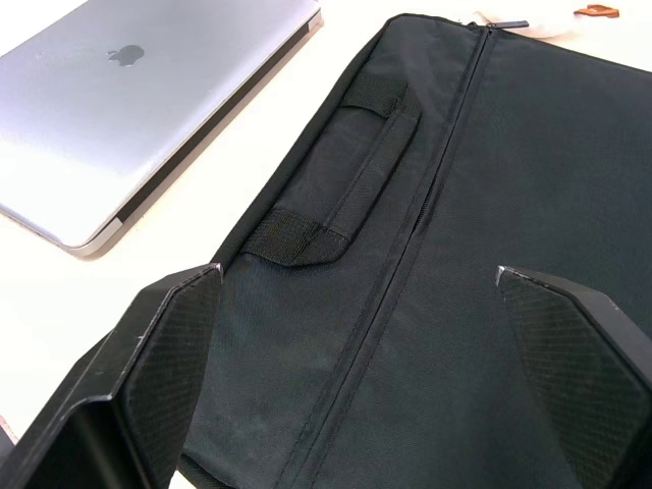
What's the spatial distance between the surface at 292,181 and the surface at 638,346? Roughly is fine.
about 221 millimeters
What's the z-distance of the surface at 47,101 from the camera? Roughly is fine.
about 303 millimeters
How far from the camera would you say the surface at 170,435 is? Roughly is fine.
about 70 millimeters
